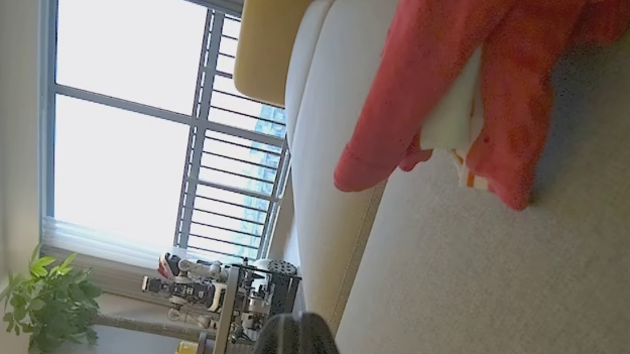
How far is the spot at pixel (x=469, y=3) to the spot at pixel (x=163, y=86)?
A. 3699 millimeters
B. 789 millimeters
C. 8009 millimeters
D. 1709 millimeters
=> A
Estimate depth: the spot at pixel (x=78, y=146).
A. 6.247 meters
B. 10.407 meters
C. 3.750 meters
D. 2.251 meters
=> C
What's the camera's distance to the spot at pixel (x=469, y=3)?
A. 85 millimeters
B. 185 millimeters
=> B
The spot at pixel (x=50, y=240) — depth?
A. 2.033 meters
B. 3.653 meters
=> B
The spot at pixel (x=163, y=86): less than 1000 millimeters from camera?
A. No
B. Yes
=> A
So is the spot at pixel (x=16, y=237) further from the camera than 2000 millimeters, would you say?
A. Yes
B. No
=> A
